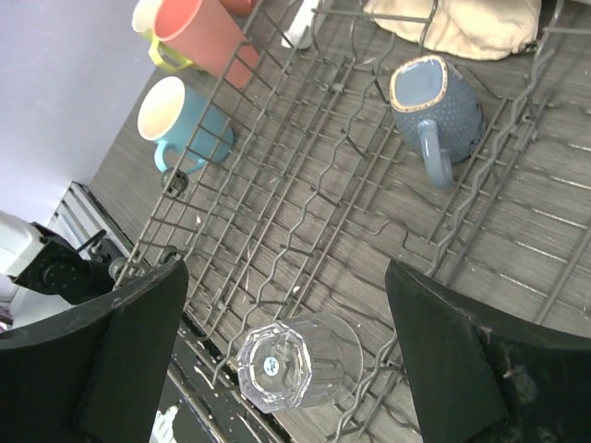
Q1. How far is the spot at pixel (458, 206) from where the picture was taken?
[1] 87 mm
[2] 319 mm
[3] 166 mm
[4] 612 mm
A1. [2] 319 mm

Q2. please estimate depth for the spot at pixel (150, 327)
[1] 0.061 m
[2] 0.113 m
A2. [2] 0.113 m

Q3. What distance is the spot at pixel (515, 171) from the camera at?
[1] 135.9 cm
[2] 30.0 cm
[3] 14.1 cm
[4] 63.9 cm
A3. [2] 30.0 cm

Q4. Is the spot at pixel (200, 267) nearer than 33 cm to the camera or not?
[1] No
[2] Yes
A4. [1] No

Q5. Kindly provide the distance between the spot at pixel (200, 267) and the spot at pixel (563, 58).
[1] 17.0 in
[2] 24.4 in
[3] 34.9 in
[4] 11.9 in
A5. [1] 17.0 in

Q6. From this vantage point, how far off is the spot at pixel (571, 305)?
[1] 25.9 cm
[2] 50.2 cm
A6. [1] 25.9 cm

